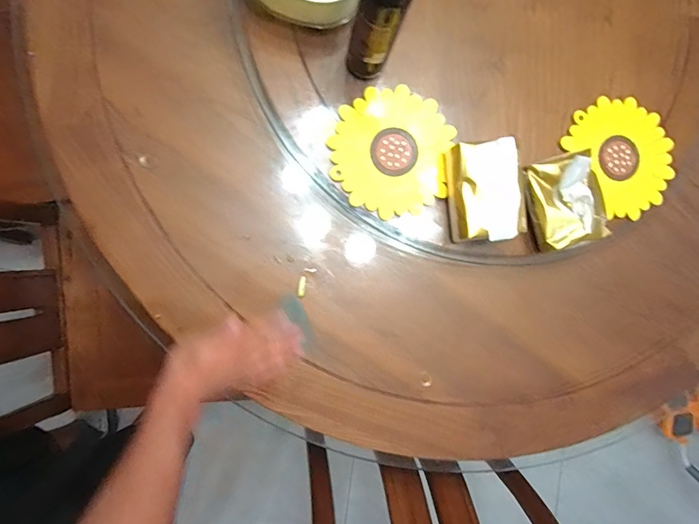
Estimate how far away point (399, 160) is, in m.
0.557
